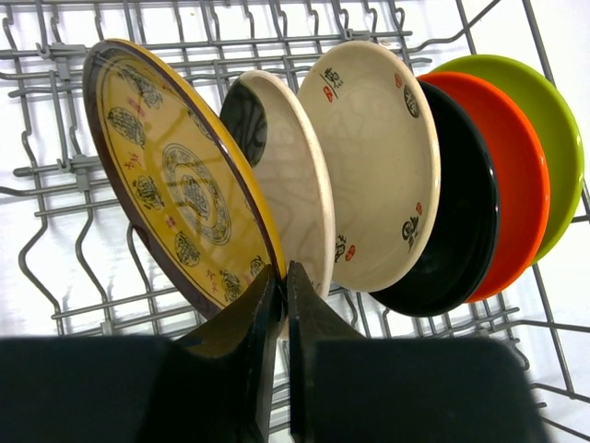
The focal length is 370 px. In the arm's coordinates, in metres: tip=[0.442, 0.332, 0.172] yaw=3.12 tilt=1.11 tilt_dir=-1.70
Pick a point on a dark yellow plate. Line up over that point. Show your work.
Dark yellow plate: at (175, 175)
Going straight down, the gripper lands at: (284, 271)
Gap right in the image ≈ -0.048 m
Gap up in the image ≈ 0.051 m
Image right, in the arm's axes = (cos(yaw), sin(yaw)) = (cos(3.12), sin(3.12)) = (-1.000, 0.022)
Image up, in the arm's axes = (-sin(yaw), cos(yaw)) = (-0.022, -1.000)
Move = gap right * image right + gap up * image up = -0.048 * (-1.000, 0.022) + 0.051 * (-0.022, -1.000) = (0.047, -0.052) m
Target = tip + move = (0.442, 0.332) + (0.047, -0.052) = (0.489, 0.280) m
Length of the move = sqrt(0.047^2 + (-0.052)^2) = 0.070 m
Lined up before the move (within 0.02 m)? 0.070 >= 0.02, so no
